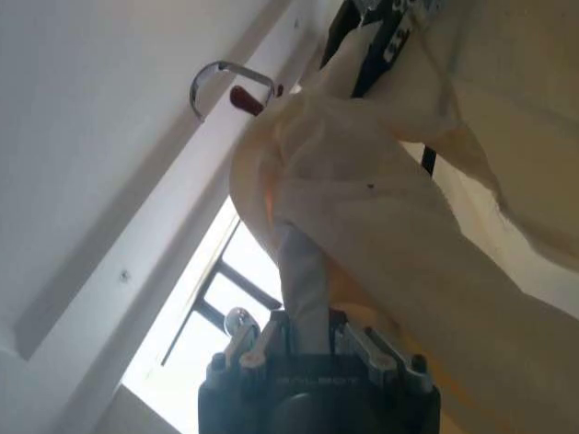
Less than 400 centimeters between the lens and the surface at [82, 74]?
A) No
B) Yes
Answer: B
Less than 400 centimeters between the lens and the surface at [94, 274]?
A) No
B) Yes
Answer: B
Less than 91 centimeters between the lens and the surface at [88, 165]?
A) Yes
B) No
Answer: B
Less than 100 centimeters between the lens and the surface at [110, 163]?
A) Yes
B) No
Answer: B
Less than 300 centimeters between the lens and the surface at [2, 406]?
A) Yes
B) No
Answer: A
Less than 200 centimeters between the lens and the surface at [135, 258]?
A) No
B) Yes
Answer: A
